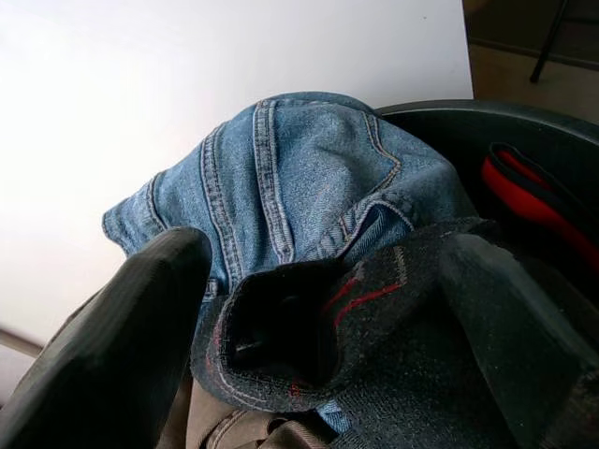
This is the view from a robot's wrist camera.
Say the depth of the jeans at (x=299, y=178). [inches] around 8.5 in
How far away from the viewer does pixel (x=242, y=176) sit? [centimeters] around 22.8 cm
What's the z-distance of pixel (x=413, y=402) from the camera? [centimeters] around 9.4 cm
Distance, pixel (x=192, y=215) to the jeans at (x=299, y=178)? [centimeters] around 7.3 cm
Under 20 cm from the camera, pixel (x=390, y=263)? yep
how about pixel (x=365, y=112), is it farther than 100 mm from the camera yep
